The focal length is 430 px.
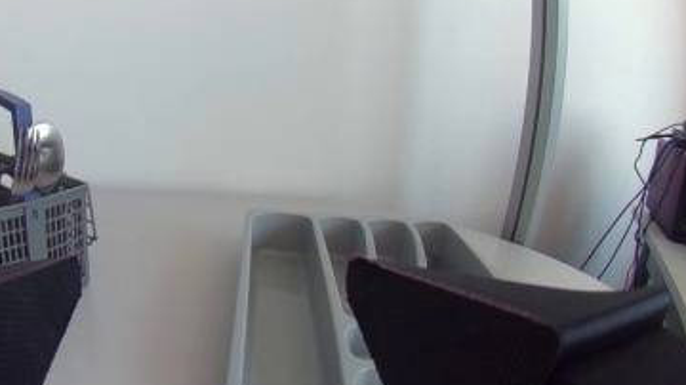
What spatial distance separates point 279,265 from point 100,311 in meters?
0.234

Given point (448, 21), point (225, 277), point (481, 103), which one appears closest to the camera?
point (225, 277)

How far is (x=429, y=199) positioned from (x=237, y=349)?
2.292ft

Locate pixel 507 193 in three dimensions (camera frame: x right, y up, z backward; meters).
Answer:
(0.407, -0.009, -1.010)

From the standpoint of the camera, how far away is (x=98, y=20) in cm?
63.1

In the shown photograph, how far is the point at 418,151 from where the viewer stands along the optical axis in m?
0.899

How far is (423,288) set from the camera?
81mm

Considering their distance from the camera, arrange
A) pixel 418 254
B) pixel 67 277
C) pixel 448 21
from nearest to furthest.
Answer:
pixel 67 277, pixel 418 254, pixel 448 21

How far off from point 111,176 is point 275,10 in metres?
0.436

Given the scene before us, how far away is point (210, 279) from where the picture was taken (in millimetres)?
482

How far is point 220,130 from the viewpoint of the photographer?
29.99 inches

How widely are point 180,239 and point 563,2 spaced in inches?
27.93

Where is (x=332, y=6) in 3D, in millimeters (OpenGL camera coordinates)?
(-6, 340, -754)

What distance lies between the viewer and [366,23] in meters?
0.784

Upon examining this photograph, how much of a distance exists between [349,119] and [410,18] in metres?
0.238

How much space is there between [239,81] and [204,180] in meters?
0.197

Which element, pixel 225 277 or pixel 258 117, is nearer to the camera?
pixel 225 277

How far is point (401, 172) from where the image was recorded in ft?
2.955

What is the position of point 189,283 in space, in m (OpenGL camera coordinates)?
(-0.169, -0.105, -0.462)

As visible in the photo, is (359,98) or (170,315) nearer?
(170,315)

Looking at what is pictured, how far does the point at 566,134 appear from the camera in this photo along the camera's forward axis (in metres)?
1.024

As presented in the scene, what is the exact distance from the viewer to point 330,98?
2.648 feet
